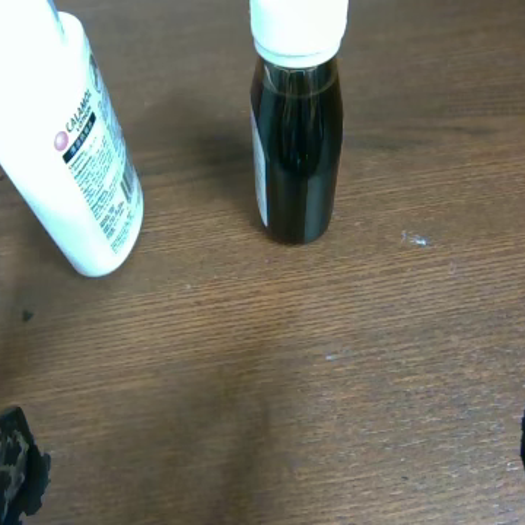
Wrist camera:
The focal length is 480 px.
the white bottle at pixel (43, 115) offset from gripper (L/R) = Left by 2.6 in
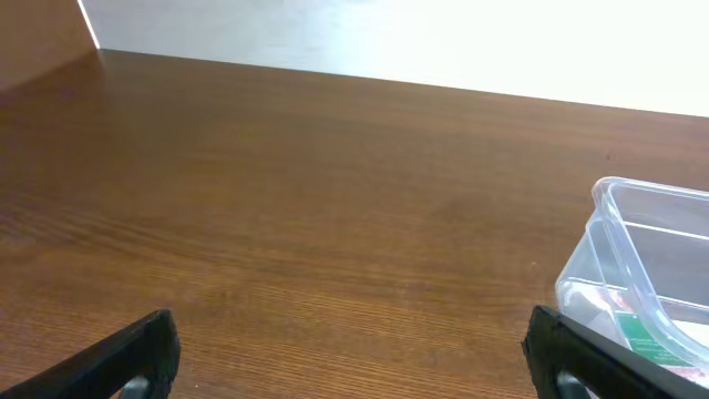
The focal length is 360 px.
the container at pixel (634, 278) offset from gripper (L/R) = Right by 5.8 in
